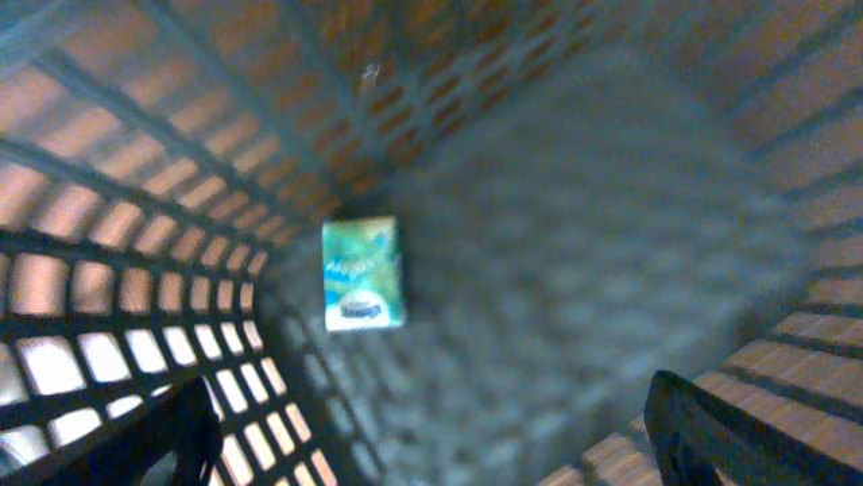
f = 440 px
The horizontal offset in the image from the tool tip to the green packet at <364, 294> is 1.8 in left.
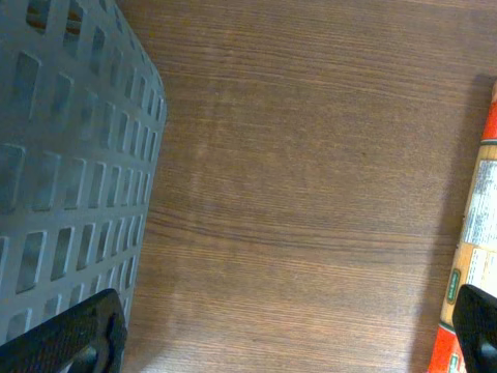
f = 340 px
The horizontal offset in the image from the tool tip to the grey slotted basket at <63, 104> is 4.8 in left.
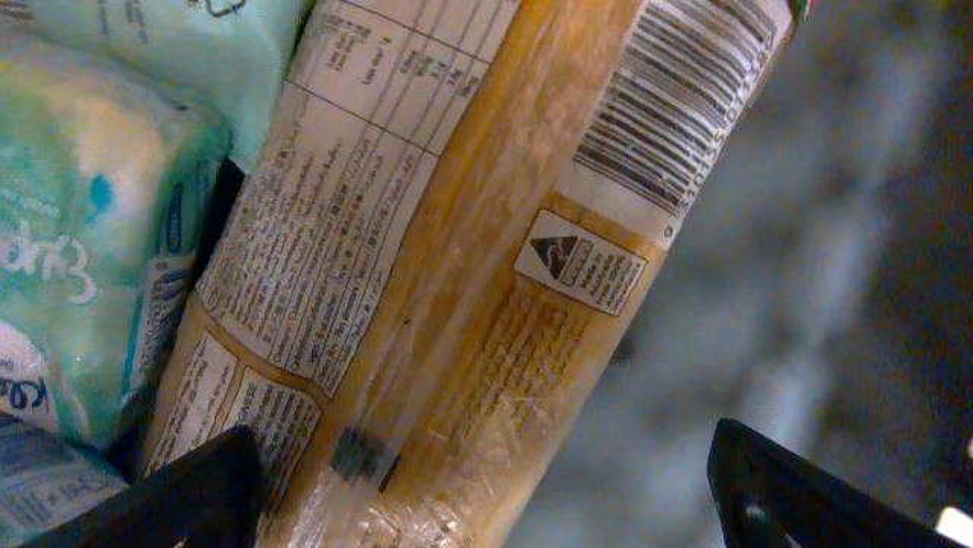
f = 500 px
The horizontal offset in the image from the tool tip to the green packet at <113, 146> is 2.6 in left.
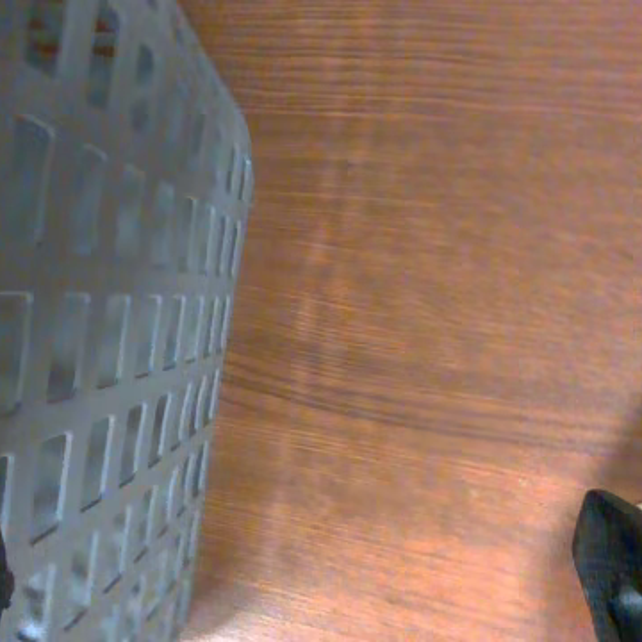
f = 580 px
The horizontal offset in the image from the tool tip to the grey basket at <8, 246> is 2.4 in left.
